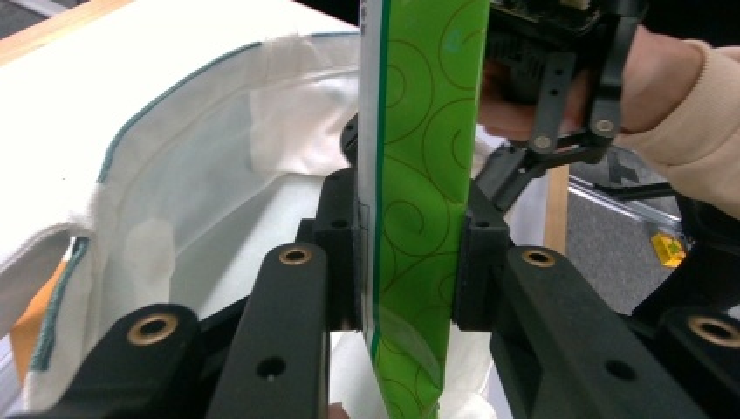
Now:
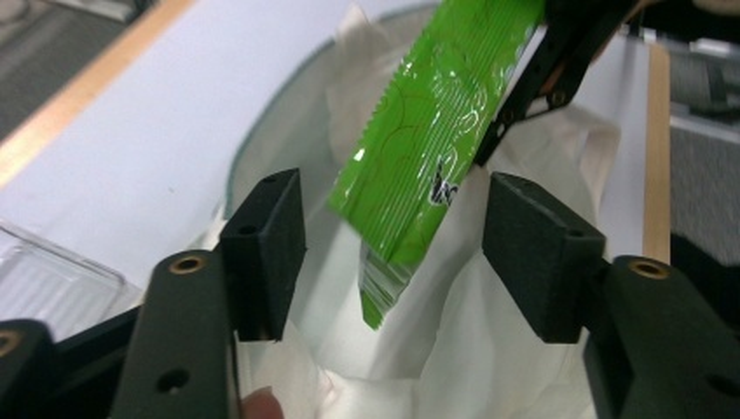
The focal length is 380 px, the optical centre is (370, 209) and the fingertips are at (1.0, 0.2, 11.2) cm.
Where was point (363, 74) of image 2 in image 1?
[290, 84]
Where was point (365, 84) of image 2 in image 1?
[292, 95]
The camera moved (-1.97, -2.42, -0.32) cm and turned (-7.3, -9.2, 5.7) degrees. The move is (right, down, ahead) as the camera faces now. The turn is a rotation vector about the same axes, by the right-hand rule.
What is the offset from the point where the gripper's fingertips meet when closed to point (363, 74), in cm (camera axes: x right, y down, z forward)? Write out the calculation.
Match in image 1: (290, 84)
Lens distortion: small
With the camera's turn undone = (290, 84) rotated by (7.3, 9.2, -5.7) degrees = (335, 37)
Parallax in y = 37 - 74 = -37 px
Pixels from centre = 37 - 209 = -172 px
Depth = (focal length * move down - pixels from centre * move ahead) / parallax = (380 * (-2.42) - (-172) * (-0.32)) / (-37) = (-919.6 - 55.04) / (-37) = -974.64 / (-37) = 26.3 cm
Right of the camera = (x - centre x) * depth / focal length = (363 - 370) * 26.3 / 380 = -0.5 cm
Down from the camera = (y - centre y) * depth / focal length = (74 - 209) * 26.3 / 380 = -9.3 cm
From the fingertips = (right, down, depth) - fingertips = (-0.5, -9.3, 26.3) - (1.0, 0.2, 11.2) = (-1.5, -9.5, 15.1) cm
Between the fingers? no
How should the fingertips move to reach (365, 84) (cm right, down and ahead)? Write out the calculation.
Match in image 1: (292, 95)
Lens distortion: small
With the camera's turn undone = (292, 95) rotated by (7.3, 9.2, -5.7) degrees = (338, 49)
Parallax in y = 49 - 84 = -35 px
Pixels from centre = 49 - 209 = -160 px
Depth = (focal length * move down - pixels from centre * move ahead) / parallax = (380 * (-2.42) - (-160) * (-0.32)) / (-35) = (-919.6 - 51.2) / (-35) = -970.8 / (-35) = 27.7 cm
Right of the camera = (x - centre x) * depth / focal length = (365 - 370) * 27.7 / 380 = -0.4 cm
Down from the camera = (y - centre y) * depth / focal length = (84 - 209) * 27.7 / 380 = -9.1 cm
From the fingertips = (right, down, depth) - fingertips = (-0.4, -9.1, 27.7) - (1.0, 0.2, 11.2) = (-1.4, -9.3, 16.5) cm
Between the fingers? no
